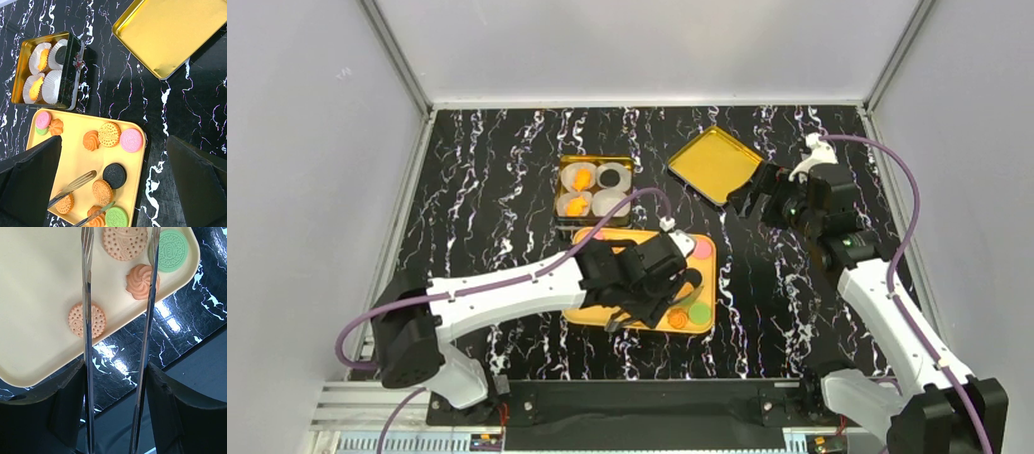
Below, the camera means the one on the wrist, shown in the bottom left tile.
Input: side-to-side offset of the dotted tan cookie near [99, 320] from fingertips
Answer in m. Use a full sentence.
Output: The lateral offset of the dotted tan cookie near [99, 320] from the gripper fingertips is 0.023 m left.
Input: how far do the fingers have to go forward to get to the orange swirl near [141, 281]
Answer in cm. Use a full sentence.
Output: The forward distance from the fingertips along the approach axis to the orange swirl near [141, 281] is 11.1 cm.
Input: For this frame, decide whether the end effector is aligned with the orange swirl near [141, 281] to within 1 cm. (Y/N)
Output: N
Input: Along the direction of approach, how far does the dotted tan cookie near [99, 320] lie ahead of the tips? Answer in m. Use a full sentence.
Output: The forward distance from the fingertips along the approach axis to the dotted tan cookie near [99, 320] is 0.089 m.
